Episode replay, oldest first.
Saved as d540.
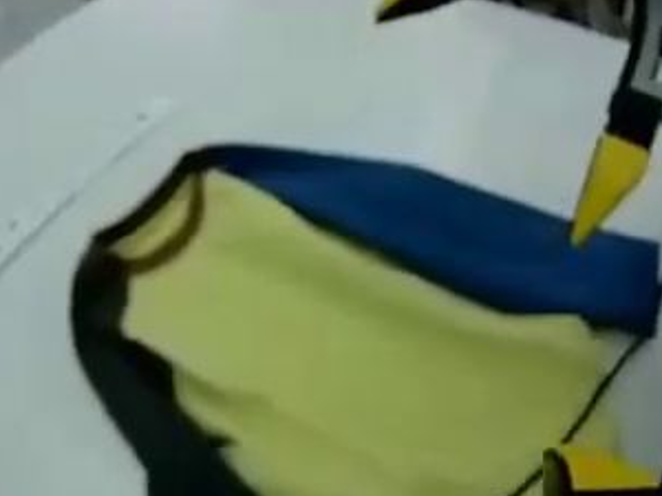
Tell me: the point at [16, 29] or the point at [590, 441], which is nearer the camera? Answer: the point at [590, 441]
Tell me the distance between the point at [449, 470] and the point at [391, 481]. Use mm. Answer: 35 mm
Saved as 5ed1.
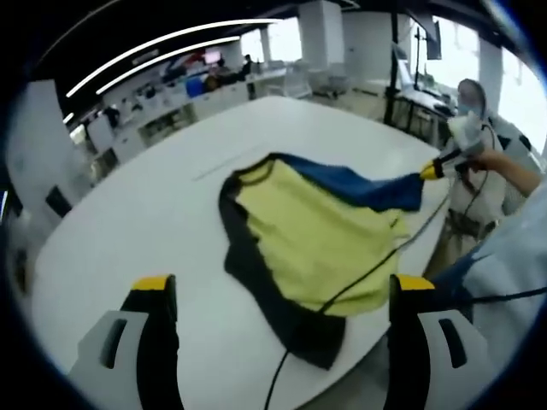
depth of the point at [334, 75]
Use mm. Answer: 2948 mm
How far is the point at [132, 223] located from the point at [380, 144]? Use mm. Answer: 832 mm
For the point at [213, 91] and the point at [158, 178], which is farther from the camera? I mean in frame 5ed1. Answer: the point at [213, 91]
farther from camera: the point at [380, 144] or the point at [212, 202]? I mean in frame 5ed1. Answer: the point at [380, 144]
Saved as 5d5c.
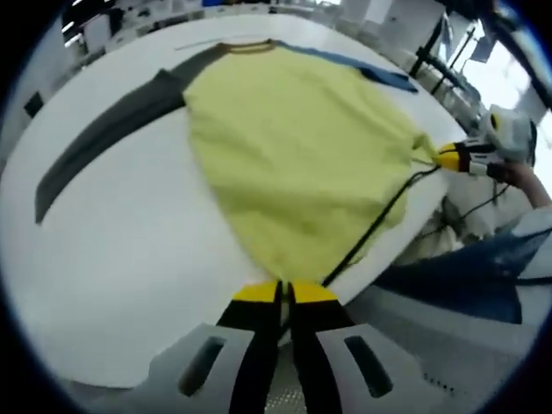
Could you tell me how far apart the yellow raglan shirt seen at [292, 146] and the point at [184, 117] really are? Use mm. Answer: 129 mm
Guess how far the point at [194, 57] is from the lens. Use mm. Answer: 244 mm
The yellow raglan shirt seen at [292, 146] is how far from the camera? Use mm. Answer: 171 mm
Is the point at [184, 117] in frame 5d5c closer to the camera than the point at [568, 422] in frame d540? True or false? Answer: true
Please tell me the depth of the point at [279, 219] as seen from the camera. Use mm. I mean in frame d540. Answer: 363 mm
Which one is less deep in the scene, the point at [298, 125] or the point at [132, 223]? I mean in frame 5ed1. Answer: the point at [132, 223]
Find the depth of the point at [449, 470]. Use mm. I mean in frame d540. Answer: 244 mm
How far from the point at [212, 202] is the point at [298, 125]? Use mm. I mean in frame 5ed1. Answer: 466 mm
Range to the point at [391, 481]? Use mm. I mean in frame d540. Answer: 240 mm
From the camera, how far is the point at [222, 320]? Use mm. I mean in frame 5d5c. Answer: 71 mm
